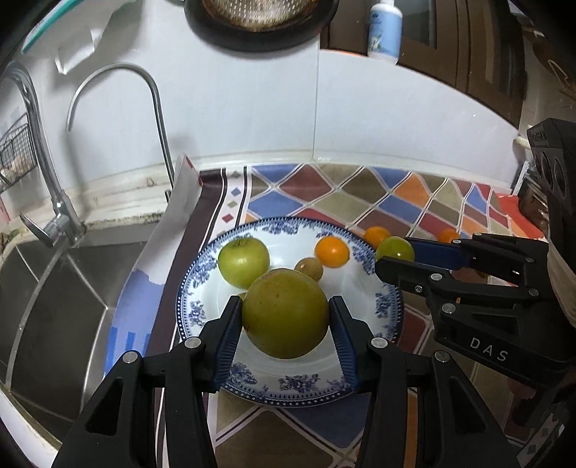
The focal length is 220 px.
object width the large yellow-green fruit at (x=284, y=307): 4.3 centimeters
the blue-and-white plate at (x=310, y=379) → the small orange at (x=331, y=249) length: 13.1 centimeters
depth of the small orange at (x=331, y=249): 22.7 centimeters
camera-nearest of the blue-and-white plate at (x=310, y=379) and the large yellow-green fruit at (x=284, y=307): the large yellow-green fruit
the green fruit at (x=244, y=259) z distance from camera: 19.4 centimeters
